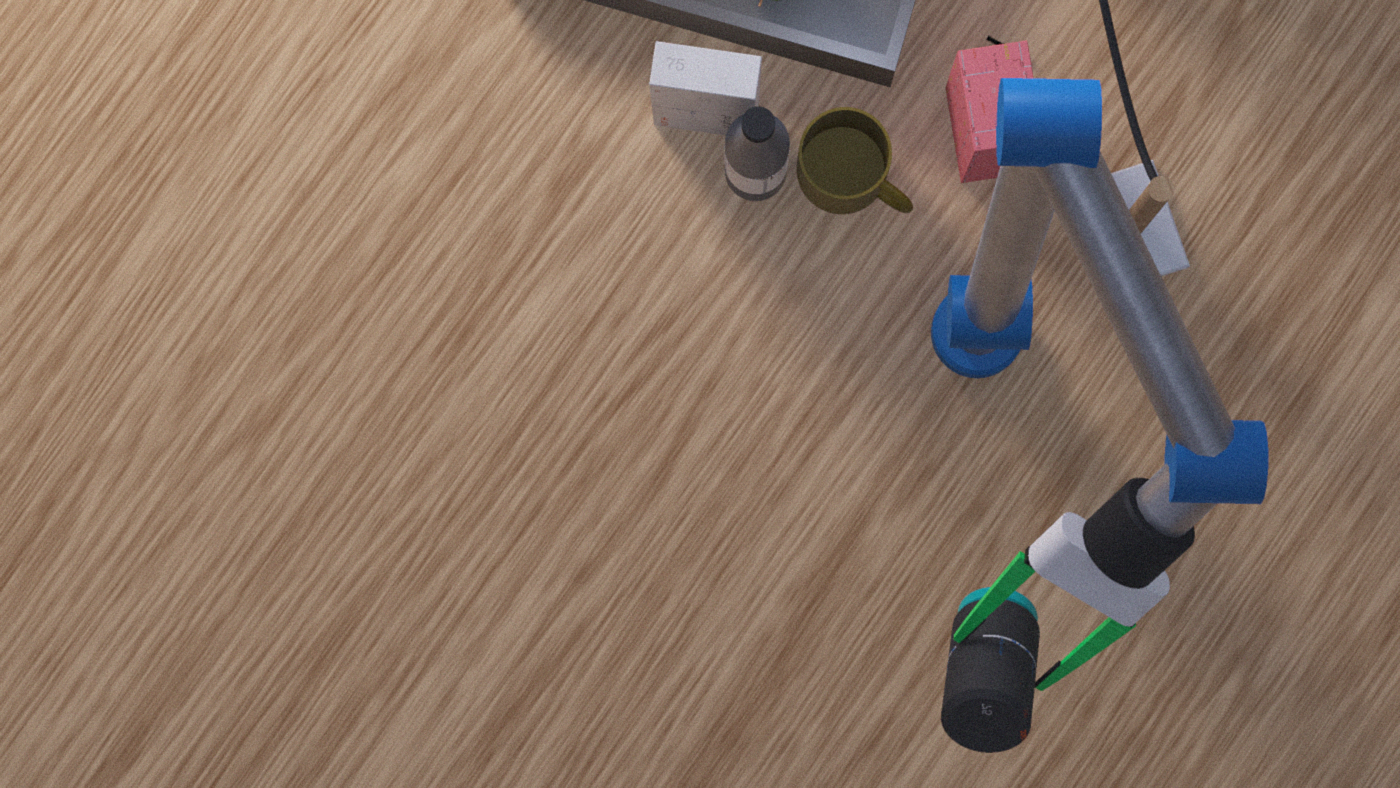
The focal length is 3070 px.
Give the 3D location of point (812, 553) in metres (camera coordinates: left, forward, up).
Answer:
(-0.107, 2.923, -0.152)

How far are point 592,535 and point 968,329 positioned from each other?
424 mm

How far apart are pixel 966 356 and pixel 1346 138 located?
1.414 feet

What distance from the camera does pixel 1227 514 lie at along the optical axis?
292.4cm

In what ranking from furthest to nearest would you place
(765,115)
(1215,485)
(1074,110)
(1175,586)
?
1. (1175,586)
2. (765,115)
3. (1215,485)
4. (1074,110)

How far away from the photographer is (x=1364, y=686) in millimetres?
2905

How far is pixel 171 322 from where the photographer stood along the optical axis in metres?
2.95

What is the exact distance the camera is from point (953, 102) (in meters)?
2.92

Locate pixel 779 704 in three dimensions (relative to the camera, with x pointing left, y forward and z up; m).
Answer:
(-0.075, 2.907, -0.294)

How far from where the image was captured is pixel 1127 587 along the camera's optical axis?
2.54m

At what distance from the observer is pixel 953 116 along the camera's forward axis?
2.94 m

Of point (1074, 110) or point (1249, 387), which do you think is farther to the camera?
point (1249, 387)

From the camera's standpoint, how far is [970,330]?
2.77 meters

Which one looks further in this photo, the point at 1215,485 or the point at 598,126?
the point at 598,126

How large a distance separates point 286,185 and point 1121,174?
2.637 feet

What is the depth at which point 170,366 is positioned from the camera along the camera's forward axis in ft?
9.67

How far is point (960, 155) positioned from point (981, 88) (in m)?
0.13

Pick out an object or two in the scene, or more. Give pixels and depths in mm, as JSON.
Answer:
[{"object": "box", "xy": [702, 87], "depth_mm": 2786}, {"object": "mug", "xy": [847, 163], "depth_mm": 2961}]
